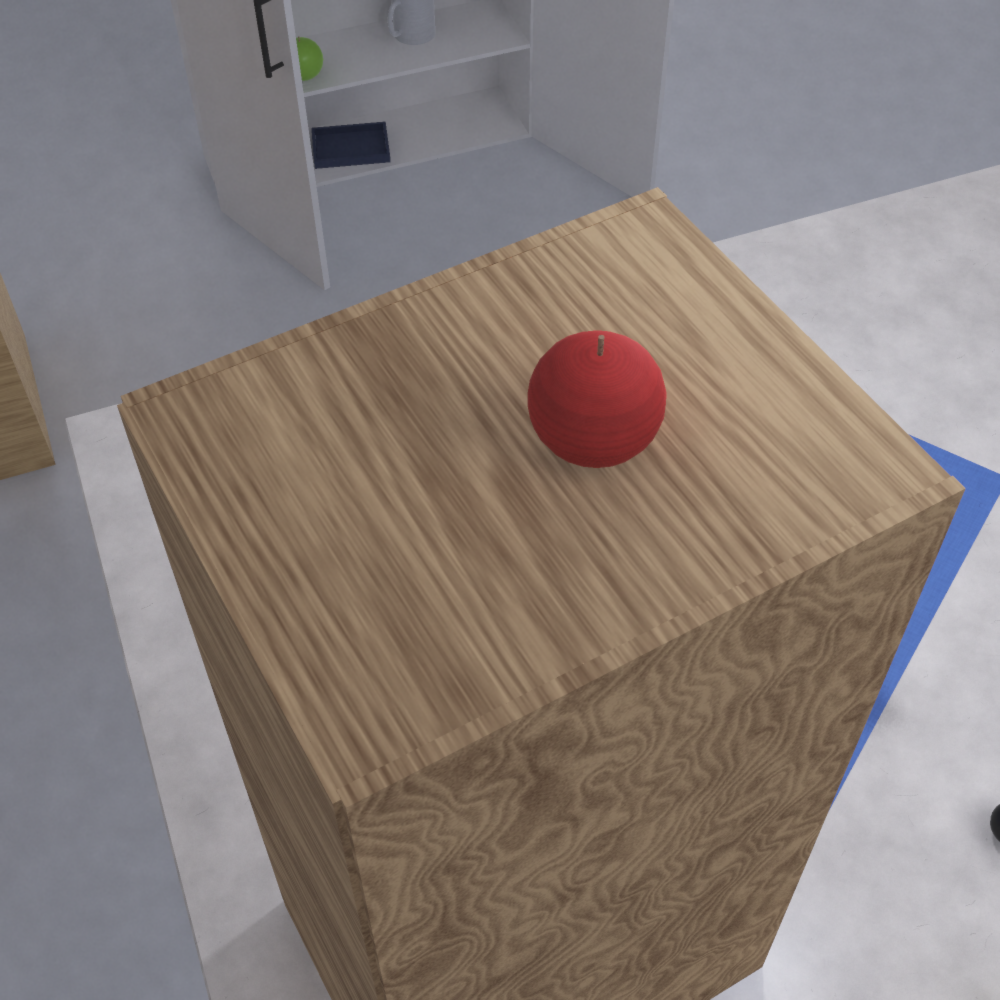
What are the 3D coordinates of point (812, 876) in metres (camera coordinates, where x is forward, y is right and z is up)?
(1.123, 0.261, -0.314)

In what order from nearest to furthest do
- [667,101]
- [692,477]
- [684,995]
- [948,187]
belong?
[692,477], [684,995], [948,187], [667,101]

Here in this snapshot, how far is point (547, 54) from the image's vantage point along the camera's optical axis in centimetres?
272.0

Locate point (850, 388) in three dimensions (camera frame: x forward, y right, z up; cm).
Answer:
(63.7, 16.6, 5.3)

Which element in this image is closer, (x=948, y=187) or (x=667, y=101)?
(x=948, y=187)

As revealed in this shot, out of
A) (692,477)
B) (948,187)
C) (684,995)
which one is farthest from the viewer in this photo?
(948,187)

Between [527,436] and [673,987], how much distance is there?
0.53m

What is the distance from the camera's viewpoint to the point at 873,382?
58.00 inches

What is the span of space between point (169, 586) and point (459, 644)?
819 mm

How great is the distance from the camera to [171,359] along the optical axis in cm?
250.1

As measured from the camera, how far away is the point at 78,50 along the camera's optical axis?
3.12 metres

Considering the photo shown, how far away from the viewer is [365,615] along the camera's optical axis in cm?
55.8

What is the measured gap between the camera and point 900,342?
4.958 ft

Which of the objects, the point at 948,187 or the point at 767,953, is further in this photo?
the point at 948,187

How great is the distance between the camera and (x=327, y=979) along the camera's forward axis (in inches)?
39.30

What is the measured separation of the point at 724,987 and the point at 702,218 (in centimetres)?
195.5

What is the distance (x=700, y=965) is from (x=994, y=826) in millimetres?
320

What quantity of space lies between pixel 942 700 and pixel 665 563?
749 mm

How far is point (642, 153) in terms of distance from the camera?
268.3 cm

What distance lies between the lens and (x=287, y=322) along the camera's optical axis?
2.56 meters

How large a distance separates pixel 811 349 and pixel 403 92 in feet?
8.05

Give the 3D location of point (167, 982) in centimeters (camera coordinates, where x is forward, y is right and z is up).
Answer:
(178.5, -44.1, -64.0)
